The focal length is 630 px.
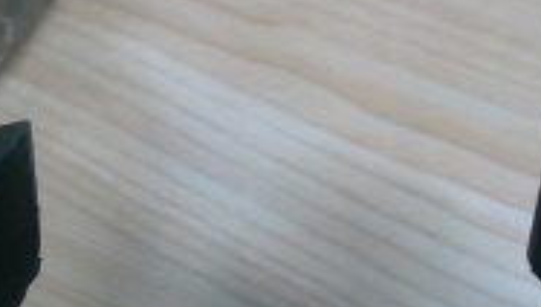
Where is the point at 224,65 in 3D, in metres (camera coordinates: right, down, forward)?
(-0.014, -0.027, 0.190)

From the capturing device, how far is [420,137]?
0.182 m

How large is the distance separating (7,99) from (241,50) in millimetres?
71

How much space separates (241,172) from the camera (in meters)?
0.172

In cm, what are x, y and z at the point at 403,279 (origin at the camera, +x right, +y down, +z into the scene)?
(3.3, 3.1, 16.0)

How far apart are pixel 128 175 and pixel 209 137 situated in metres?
0.025

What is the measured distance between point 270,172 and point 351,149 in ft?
0.079

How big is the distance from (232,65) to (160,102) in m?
0.025

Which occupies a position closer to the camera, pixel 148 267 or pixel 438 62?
pixel 148 267

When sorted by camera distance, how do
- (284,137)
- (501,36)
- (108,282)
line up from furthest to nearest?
(501,36) → (284,137) → (108,282)

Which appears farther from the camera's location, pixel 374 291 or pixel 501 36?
pixel 501 36

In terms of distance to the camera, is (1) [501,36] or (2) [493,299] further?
(1) [501,36]

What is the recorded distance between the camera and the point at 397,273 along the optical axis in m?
0.161

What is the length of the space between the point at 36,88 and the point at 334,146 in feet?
0.289

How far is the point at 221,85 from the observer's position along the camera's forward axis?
0.186 m

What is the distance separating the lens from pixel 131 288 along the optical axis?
0.153 m

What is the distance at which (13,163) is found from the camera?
79 millimetres

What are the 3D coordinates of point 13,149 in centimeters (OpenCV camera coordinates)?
(-3.3, -0.1, 7.9)

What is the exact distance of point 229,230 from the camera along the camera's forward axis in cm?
16.3

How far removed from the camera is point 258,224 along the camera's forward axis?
165 mm

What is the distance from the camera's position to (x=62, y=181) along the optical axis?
16.6 cm

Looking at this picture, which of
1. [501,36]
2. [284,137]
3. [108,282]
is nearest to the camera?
[108,282]

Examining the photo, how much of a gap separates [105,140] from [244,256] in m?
0.051
